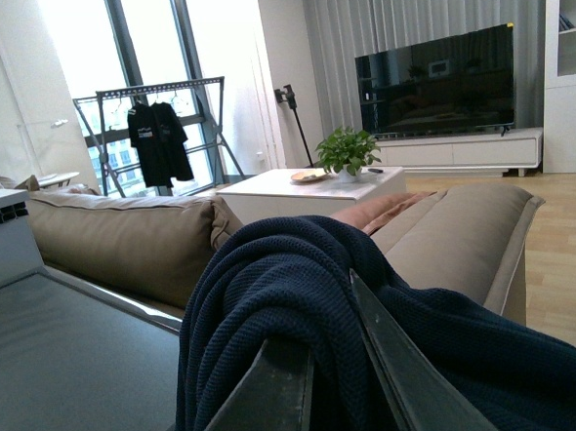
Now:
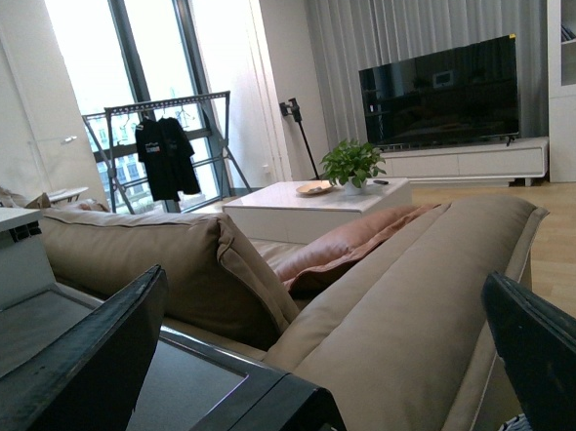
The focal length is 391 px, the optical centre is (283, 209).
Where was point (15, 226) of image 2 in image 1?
[0, 207]
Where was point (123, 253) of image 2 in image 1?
[114, 236]
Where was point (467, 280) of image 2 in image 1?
[464, 266]
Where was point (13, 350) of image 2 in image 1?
out of view
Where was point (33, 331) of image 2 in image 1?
[19, 314]
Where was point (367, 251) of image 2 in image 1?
hidden
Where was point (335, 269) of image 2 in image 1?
hidden
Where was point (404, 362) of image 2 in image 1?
hidden
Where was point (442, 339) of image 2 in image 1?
hidden
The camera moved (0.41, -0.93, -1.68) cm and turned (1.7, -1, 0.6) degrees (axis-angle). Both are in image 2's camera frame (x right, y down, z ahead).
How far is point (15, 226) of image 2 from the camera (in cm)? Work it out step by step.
In image 1: (0, 207)
Lens distortion: small
Corrected for the turn = (0, 207) rotated by (-1.7, 1, -0.6) degrees = (10, 221)
Disparity in x = 10 - 15 = -5 px, too small to triangulate
Depth ≈ 62.6 cm
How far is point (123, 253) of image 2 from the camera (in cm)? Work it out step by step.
In image 1: (114, 236)
Lens distortion: small
Corrected for the turn = (114, 236) rotated by (-1.7, 1, -0.6) degrees = (122, 249)
Disparity in y = 249 - 253 = -4 px, too small to triangulate
Depth ≈ 79.0 cm
